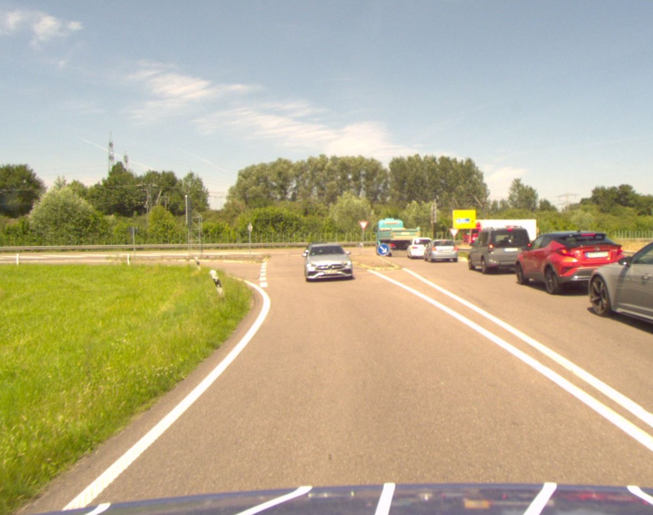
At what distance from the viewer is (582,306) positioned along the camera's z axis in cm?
980

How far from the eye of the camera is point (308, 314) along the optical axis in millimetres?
11081

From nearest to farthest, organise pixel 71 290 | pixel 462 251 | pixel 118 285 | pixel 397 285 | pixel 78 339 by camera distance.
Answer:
pixel 78 339 < pixel 397 285 < pixel 71 290 < pixel 118 285 < pixel 462 251

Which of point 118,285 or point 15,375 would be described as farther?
point 118,285

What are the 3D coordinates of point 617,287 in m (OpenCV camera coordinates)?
(4.76, 0.50, 7.16)

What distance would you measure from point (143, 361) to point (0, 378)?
2.39 meters

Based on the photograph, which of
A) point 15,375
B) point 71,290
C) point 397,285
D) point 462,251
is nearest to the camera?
point 15,375

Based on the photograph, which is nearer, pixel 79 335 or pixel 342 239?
pixel 79 335

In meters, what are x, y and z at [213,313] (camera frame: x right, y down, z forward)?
(-2.48, 1.28, 11.49)

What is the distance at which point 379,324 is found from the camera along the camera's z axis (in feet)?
30.4

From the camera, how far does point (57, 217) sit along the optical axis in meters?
59.2

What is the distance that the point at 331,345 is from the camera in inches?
305

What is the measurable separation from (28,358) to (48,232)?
2196 inches

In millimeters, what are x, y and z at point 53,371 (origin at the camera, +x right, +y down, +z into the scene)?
(-4129, 1747, 8080)

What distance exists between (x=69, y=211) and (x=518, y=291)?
58.3 meters

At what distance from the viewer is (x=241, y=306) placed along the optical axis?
11879 millimetres

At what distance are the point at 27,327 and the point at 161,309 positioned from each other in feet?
10.6

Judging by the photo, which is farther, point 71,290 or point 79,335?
point 71,290

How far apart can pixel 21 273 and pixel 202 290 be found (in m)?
22.5

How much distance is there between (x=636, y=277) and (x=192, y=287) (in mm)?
17593

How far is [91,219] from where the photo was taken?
198 ft

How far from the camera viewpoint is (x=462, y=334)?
7.92 metres

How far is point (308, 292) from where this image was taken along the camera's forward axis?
15.7 meters
